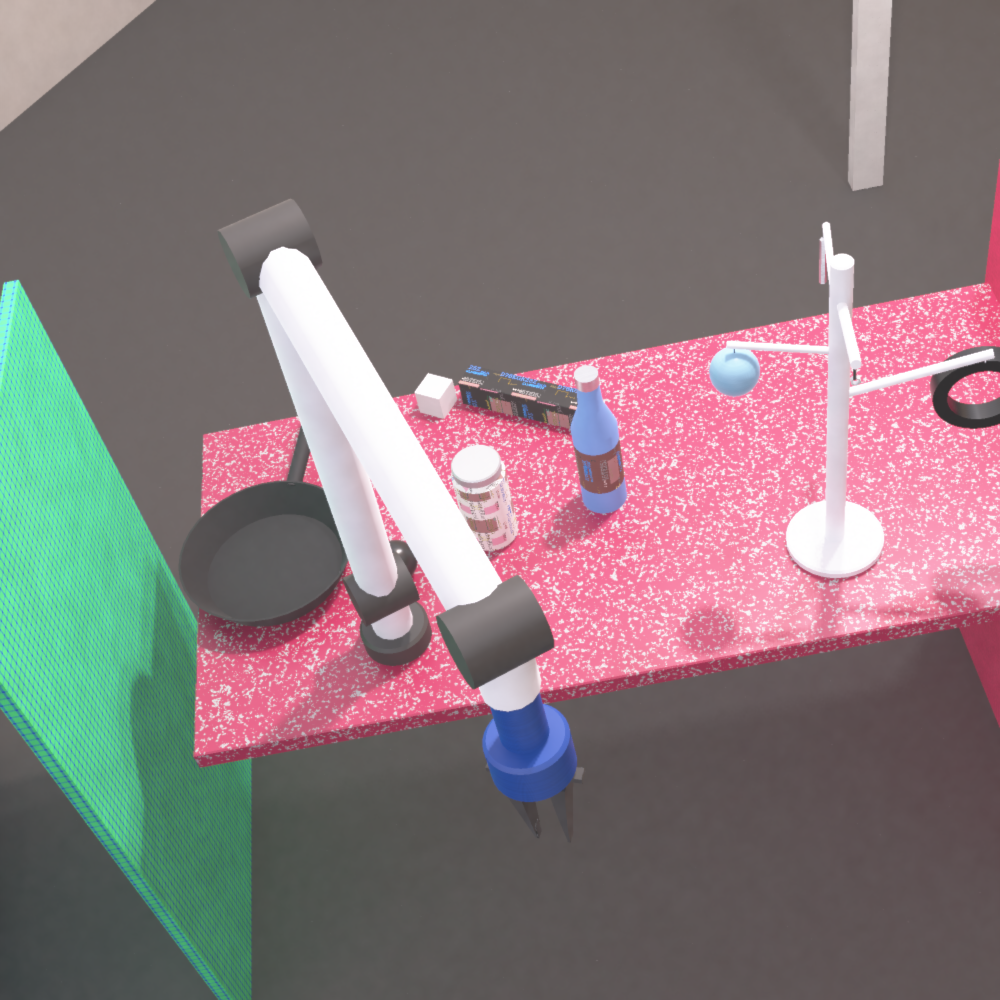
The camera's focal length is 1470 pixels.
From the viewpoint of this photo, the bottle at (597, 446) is 1.86 metres away.
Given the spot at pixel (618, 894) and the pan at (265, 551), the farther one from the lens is the spot at pixel (618, 894).
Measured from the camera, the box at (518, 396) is 2.06 metres away.
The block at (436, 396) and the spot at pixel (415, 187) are 1.82 metres apart.
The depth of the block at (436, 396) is 2.09 metres.
